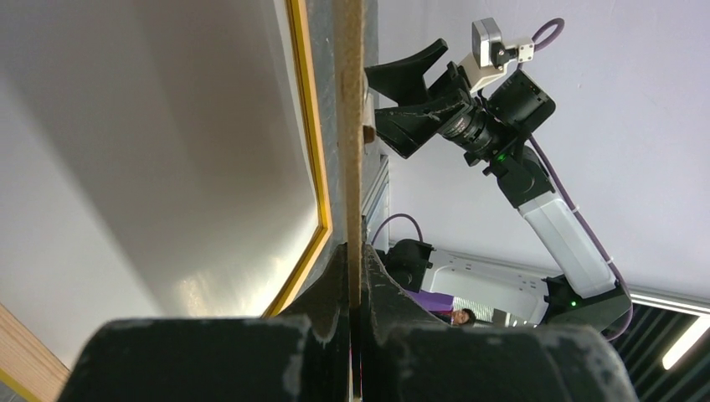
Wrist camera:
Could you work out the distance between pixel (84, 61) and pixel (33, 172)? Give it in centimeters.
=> 6.1 cm.
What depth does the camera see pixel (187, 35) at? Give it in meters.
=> 0.245 m.
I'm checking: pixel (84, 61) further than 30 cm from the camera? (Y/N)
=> N.
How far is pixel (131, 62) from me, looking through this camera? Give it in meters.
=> 0.208 m.
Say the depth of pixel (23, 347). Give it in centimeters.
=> 17.1 cm.
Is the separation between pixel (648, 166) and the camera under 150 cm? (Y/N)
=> Y.
